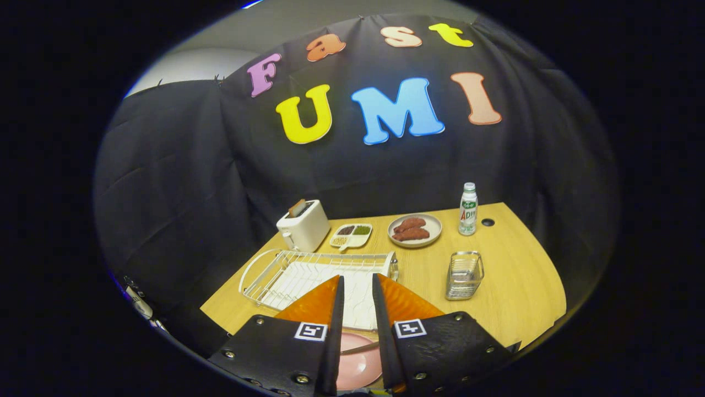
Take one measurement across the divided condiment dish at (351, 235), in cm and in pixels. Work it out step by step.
Actual span ≈ 17.1 cm
Edge pixels: (329, 239), (371, 233)
Span in the image = √((371 - 329)² + (239 - 233)²) = 42 px
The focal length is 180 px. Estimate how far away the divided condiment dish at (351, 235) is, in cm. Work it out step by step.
Distance = focal length × actual span / span in the image = 180 × 17.1 / 42 = 73.3 cm
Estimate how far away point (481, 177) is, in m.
0.661
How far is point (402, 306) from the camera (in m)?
0.089
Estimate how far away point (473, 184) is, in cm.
47.3
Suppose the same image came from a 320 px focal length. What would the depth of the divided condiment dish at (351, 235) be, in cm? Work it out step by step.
Distance = focal length × actual span / span in the image = 320 × 17.1 / 42 = 130.3 cm
